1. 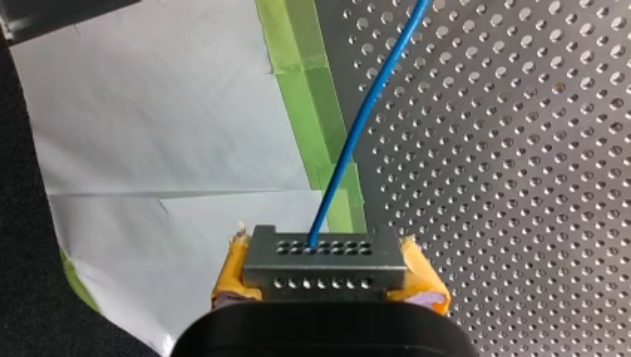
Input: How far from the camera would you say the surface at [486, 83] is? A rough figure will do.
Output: 14 in
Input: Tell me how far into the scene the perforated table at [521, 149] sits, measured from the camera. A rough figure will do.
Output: 15 in
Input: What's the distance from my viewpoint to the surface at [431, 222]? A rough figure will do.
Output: 17 in
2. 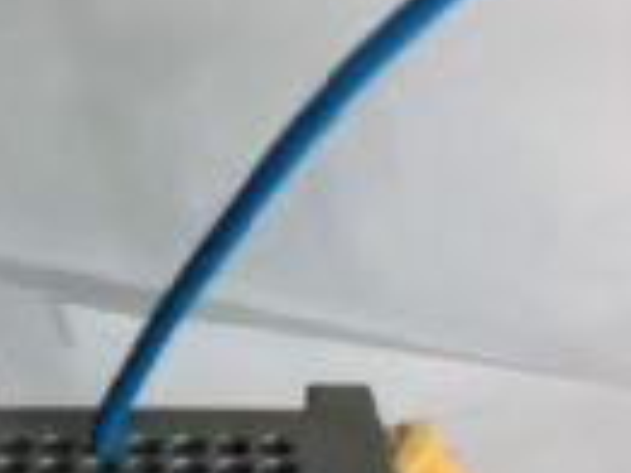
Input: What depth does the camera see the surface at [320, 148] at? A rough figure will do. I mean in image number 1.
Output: 17 in
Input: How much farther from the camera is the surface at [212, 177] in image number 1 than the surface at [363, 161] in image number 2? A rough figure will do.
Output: 4 in
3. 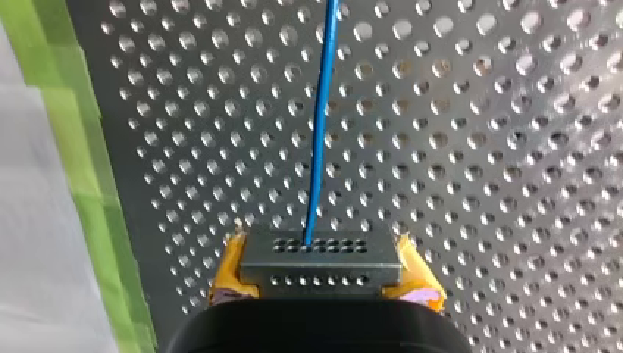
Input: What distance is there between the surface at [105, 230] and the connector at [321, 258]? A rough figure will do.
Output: 11 in
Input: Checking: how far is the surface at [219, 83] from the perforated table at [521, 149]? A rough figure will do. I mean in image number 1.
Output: 11 in
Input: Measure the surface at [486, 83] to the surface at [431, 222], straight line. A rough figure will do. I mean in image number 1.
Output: 6 in
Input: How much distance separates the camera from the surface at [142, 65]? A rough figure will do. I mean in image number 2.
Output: 16 in
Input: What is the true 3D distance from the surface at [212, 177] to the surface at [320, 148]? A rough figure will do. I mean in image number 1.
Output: 5 in
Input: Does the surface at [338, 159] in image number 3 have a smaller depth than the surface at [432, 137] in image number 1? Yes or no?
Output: yes
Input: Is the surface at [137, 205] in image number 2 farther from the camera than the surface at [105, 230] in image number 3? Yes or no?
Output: yes
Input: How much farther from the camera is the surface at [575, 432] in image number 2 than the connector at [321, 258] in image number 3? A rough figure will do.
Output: 11 in
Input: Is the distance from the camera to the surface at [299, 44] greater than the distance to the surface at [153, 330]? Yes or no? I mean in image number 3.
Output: no
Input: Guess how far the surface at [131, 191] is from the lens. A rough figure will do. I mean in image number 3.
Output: 12 in
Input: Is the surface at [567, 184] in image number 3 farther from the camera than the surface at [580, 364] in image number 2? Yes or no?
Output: no
